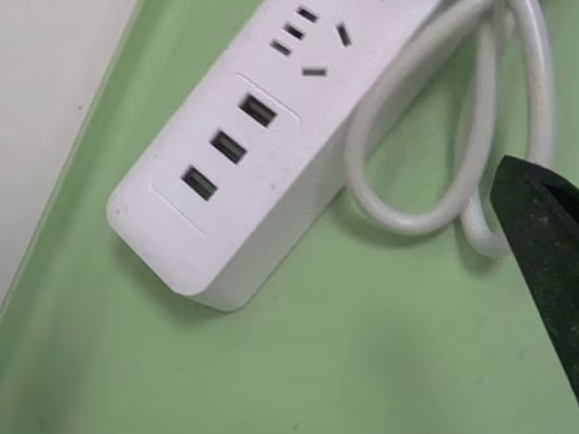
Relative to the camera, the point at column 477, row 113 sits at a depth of 204 millimeters.
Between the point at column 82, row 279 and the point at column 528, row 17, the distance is 167 millimeters.
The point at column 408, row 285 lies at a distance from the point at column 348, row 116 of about 53 millimeters.
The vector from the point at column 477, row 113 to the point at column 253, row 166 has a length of 64 millimeters.
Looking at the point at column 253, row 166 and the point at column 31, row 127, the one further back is the point at column 31, row 127.
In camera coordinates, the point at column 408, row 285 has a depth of 216 millimeters.
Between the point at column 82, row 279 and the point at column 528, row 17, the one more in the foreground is the point at column 528, row 17.
